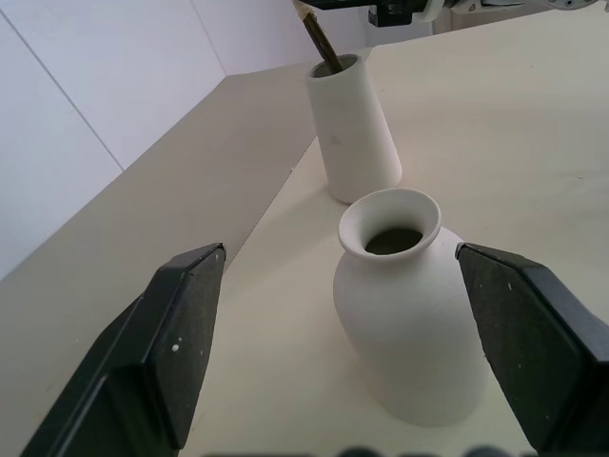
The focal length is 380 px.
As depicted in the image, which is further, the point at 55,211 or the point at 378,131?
the point at 55,211

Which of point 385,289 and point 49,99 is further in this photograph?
point 49,99

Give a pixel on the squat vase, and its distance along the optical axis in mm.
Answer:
(405,323), 165 mm

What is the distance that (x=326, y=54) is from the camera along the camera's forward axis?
330mm

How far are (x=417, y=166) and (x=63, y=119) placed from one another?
0.583m

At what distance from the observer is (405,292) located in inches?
6.37

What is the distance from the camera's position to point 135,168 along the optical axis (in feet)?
2.343

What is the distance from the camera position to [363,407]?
244 millimetres

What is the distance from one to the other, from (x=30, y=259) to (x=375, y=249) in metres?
0.605

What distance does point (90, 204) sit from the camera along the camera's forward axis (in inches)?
25.94

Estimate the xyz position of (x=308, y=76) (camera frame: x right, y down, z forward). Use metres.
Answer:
(0.004, -0.140, 0.338)

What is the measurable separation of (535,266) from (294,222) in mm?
348

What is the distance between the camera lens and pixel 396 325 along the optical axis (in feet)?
0.547

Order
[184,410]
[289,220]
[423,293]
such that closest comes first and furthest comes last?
[184,410] < [423,293] < [289,220]

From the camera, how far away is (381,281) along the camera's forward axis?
166 mm

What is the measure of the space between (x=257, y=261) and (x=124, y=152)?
482mm

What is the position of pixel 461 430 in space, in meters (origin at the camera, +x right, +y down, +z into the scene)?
(0.091, 0.115, 0.213)

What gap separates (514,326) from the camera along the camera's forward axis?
0.077 metres
